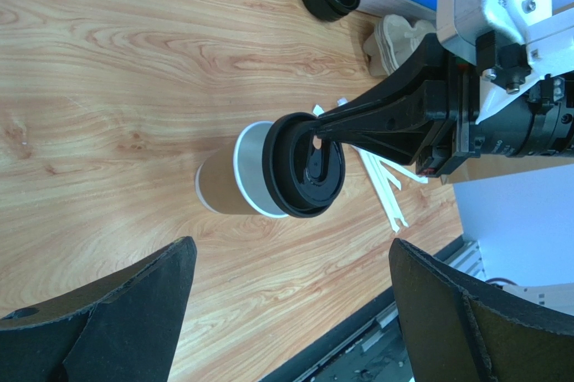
[INFO] the unlidded brown paper cup distance from fingertips: 174mm.
[INFO] viewer distance to the black lid at (304, 170): 280mm.
[INFO] fingertip-to-black lid at (304, 170) lateral offset: Right: 8mm.
